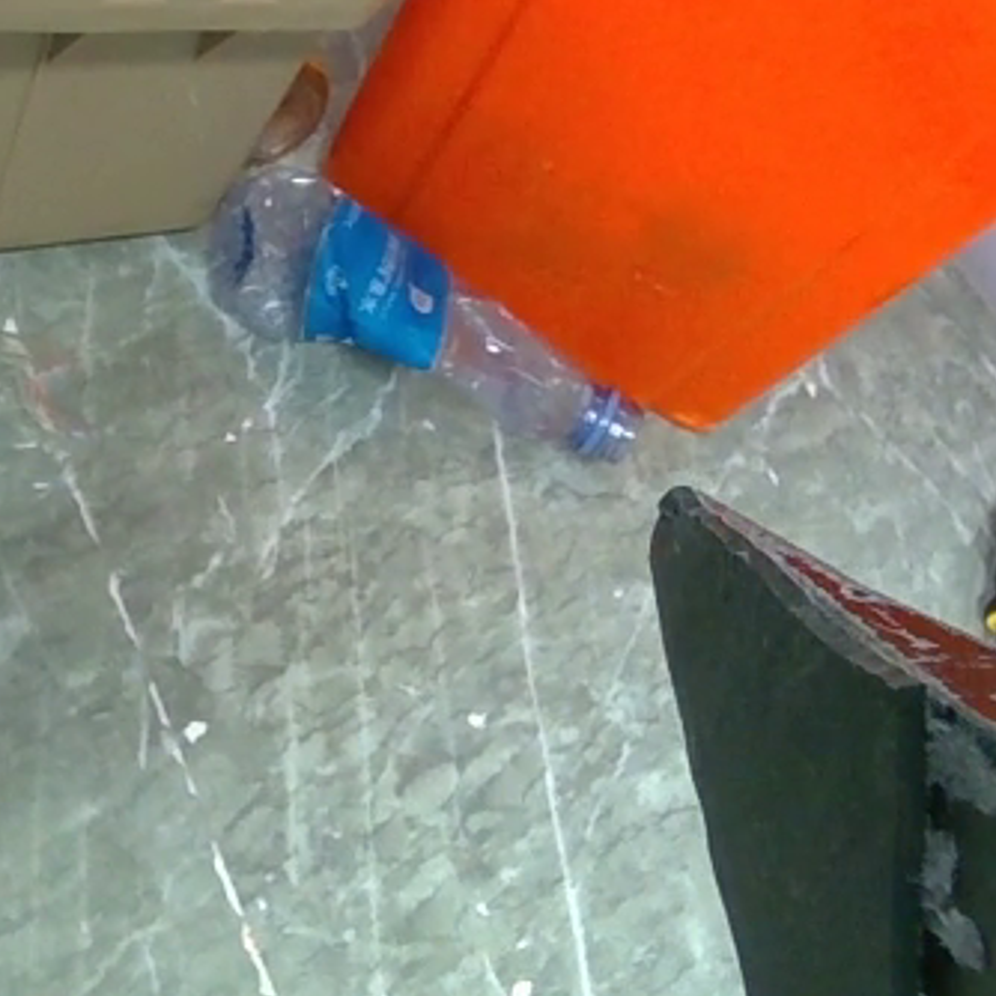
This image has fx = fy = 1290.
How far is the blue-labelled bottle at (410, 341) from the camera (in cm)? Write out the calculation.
True size ≈ 17.7 cm
Opposite edges: (222, 209), (551, 441)
Size in pixels = √((551 - 222)² + (441 - 209)²) = 403 px
Distance = focal length × true size / size in pixels = 1290 × 17.7 / 403 = 56.7 cm
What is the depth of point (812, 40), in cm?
45.4
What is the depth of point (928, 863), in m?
0.082
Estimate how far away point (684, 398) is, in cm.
60.4
